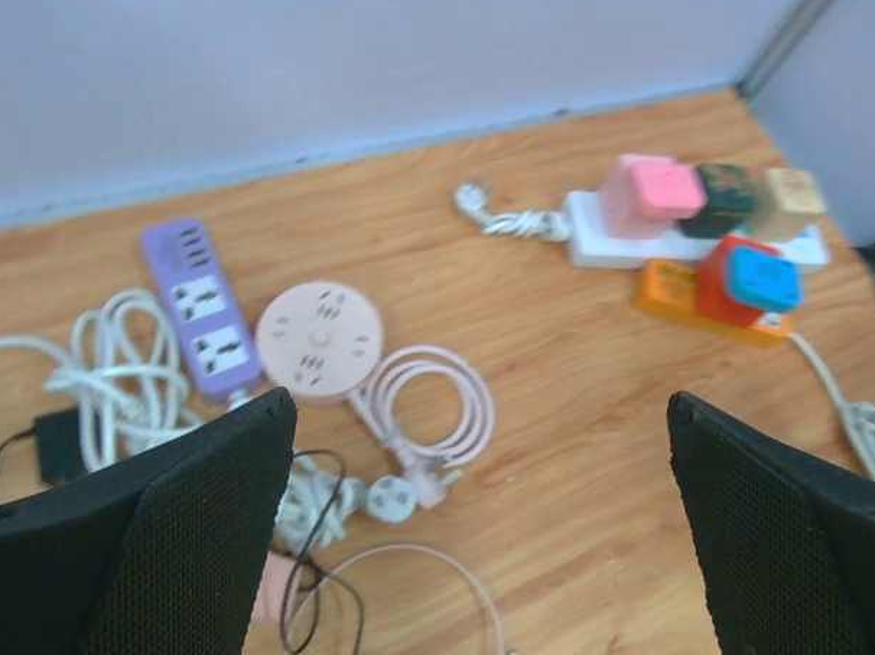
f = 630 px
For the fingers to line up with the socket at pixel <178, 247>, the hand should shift 254 millimetres left.
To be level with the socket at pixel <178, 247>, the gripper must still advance 286 millimetres.
